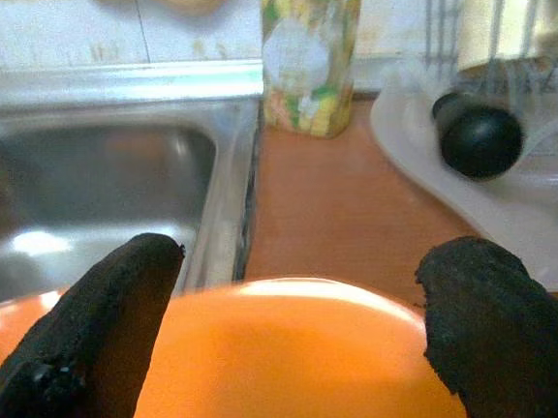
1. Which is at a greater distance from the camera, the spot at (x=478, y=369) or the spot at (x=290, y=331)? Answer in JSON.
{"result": "spot at (x=290, y=331)"}
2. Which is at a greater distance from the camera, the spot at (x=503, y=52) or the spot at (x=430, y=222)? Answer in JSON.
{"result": "spot at (x=503, y=52)"}
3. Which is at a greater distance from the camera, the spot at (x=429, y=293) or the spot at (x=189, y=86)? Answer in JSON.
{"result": "spot at (x=189, y=86)"}
